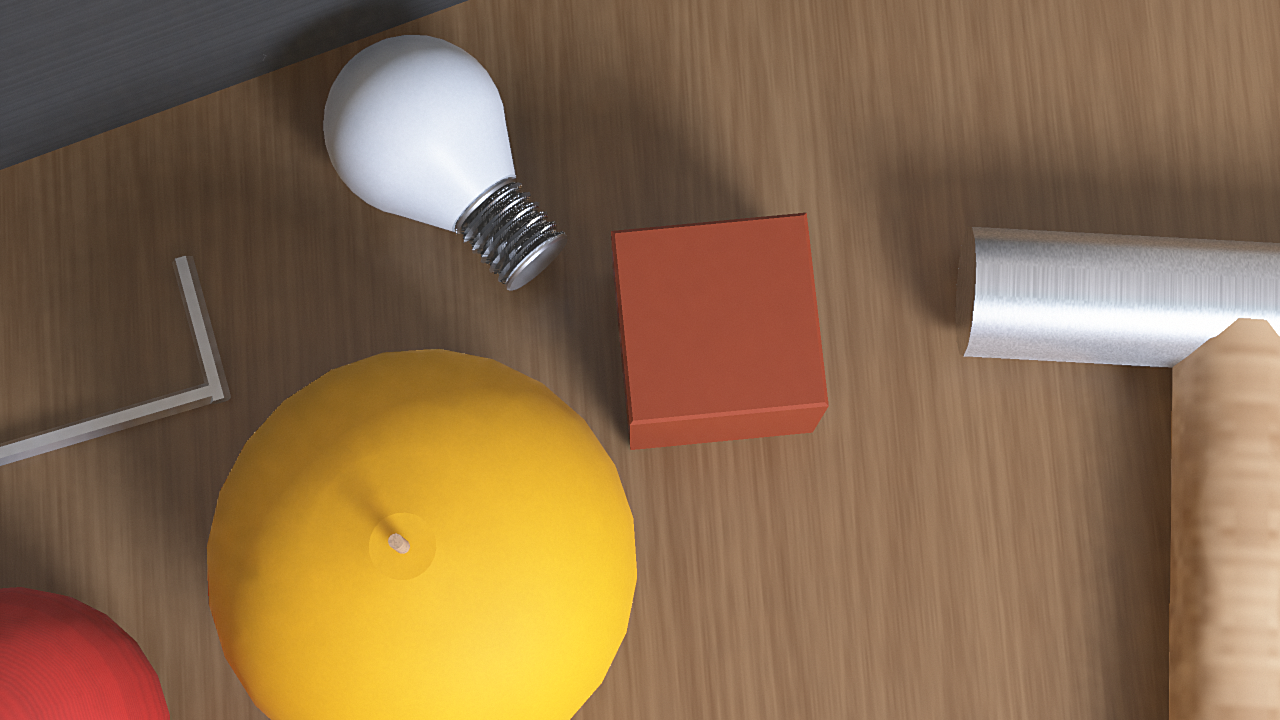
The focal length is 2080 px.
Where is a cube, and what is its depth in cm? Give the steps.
Position in the image: (718, 331)
Opposite edges: (620, 340), (818, 321)
Size in the image = √((818 − 620)² + (340 − 321)²) = 199 px
Actual size ≈ 3.8 cm
Depth = focal length × actual size / size in the image = 2080 × 3.8 / 199 = 39.7 cm
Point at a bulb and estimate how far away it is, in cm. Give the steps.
Position in the image: (437, 151)
Opposite edges: (369, 204), (507, 135)
Size in the image = √((507 − 369)² + (204 − 135)²) = 154 px
Actual size ≈ 3.1 cm
Depth = focal length × actual size / size in the image = 2080 × 3.1 / 154 = 41.9 cm
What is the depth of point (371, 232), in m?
0.440
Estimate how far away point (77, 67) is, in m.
0.406
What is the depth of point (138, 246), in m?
0.440
